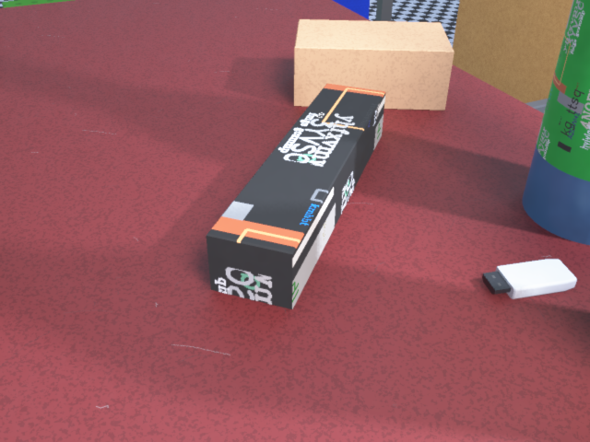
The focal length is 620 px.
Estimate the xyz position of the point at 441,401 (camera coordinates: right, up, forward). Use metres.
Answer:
(0.062, -0.077, 0.264)

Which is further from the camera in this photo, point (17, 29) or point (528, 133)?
point (17, 29)

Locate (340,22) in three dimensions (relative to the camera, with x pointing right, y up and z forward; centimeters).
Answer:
(3.9, 17.1, 53.4)

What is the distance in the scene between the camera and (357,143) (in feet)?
1.259

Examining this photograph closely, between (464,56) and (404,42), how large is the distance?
5.796 ft

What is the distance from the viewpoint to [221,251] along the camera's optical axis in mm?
303

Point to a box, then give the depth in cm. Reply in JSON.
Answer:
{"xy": [295, 199], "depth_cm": 32.7}

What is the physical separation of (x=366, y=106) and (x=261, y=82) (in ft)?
0.515

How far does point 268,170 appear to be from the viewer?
35.1cm

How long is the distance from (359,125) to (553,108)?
0.382 feet

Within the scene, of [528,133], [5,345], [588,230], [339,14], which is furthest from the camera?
[339,14]

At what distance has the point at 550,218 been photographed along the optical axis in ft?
1.193

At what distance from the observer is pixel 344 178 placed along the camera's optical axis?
0.367 m

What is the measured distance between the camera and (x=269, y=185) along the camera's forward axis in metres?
0.338

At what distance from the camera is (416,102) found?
0.503 meters

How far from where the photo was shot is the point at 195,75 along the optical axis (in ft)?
1.851

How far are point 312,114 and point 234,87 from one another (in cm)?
15.3
